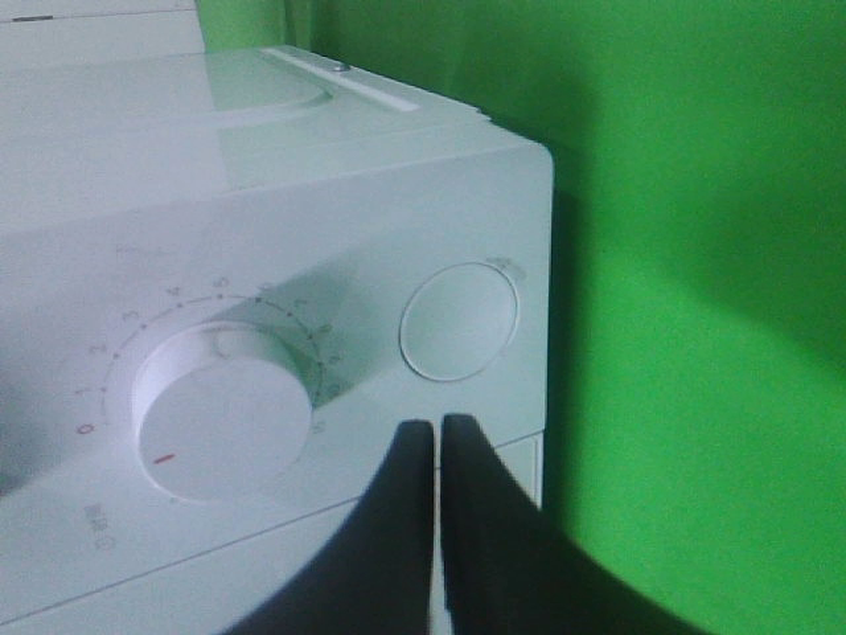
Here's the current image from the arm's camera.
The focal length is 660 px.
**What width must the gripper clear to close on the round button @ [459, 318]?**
3.3 cm

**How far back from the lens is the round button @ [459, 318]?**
17.0 cm

